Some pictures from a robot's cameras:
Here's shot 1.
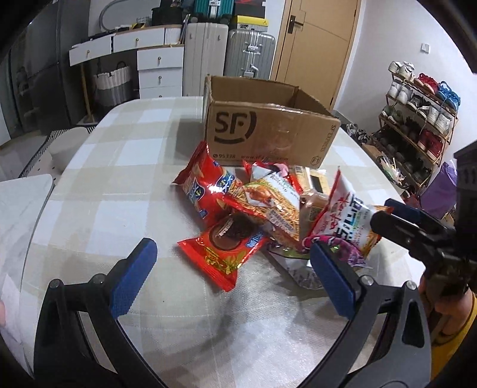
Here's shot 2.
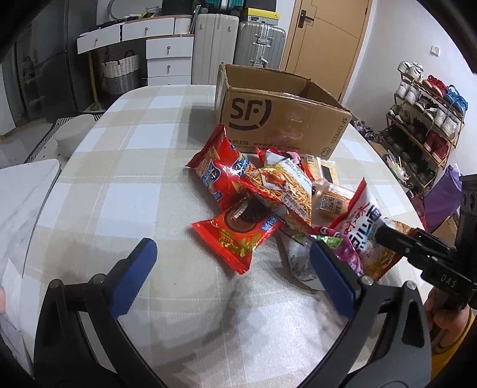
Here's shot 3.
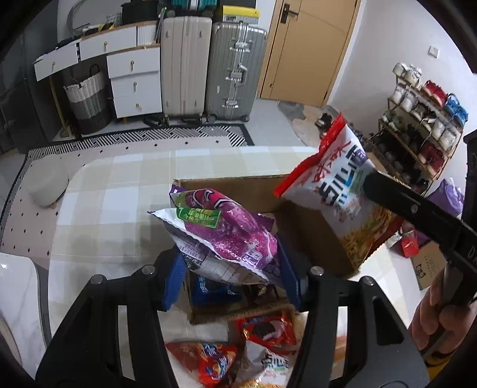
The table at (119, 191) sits 36.6 cm from the camera.
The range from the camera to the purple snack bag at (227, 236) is 10.0 cm.
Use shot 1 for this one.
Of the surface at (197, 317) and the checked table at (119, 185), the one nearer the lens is the surface at (197, 317).
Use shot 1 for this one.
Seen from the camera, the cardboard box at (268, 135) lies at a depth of 25.8 cm.
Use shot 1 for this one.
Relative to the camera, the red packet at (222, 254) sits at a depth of 17.4 cm.
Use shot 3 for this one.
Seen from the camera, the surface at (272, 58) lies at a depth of 172.5 cm.
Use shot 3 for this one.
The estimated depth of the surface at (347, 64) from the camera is 184.9 cm.
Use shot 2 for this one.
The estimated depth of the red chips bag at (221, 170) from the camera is 19.4 cm.
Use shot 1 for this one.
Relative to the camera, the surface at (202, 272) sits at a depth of 18.2 cm.
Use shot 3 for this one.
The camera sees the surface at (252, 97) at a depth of 138.9 cm.
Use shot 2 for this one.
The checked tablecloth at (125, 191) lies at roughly 22.2 cm from the camera.
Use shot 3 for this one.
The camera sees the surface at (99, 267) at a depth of 25.2 cm.
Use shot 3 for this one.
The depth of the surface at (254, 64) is 113.5 cm.
